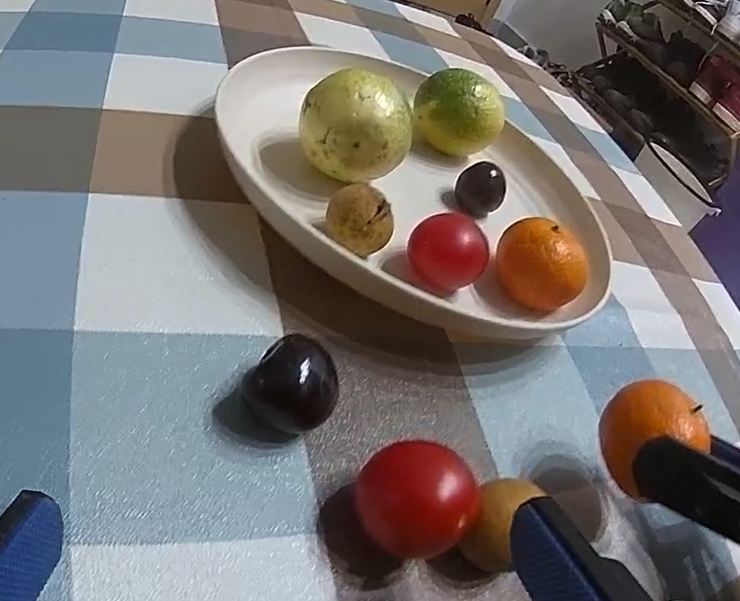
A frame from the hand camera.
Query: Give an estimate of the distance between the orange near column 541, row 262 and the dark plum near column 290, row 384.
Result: approx. 119 mm
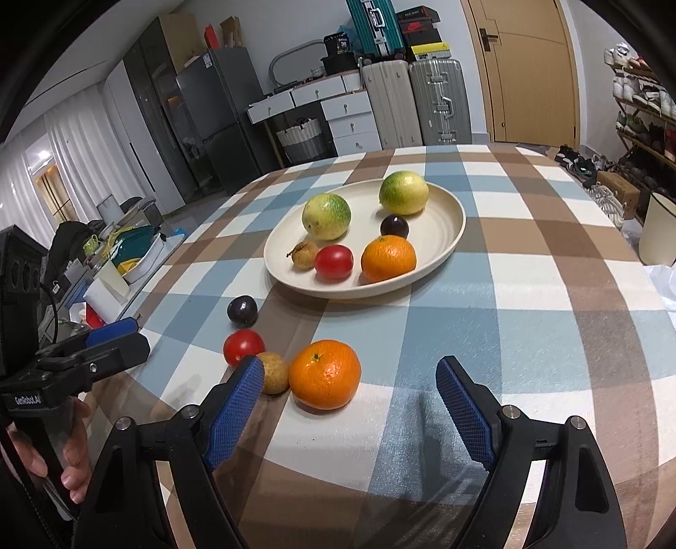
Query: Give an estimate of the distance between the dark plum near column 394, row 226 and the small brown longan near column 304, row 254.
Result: approx. 85 mm
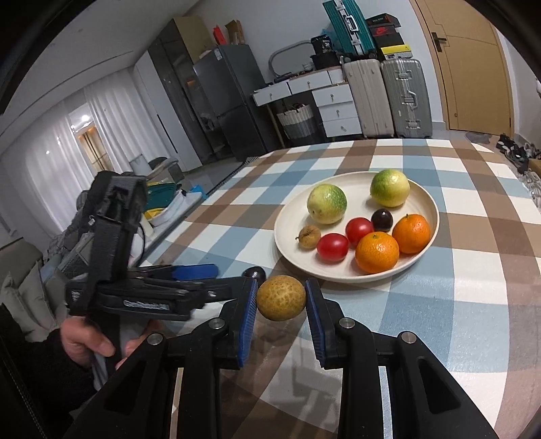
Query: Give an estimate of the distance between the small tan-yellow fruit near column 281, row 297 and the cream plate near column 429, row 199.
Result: approx. 207 mm
